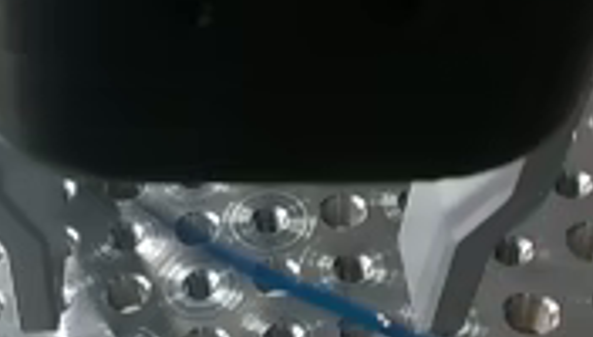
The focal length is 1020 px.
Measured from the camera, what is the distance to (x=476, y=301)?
18.5 cm

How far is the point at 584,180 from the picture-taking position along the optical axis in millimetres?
203

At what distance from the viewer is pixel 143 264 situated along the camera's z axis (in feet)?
0.638

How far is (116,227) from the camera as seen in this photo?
20.1 cm

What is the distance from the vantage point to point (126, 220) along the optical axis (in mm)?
202

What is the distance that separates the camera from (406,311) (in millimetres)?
184
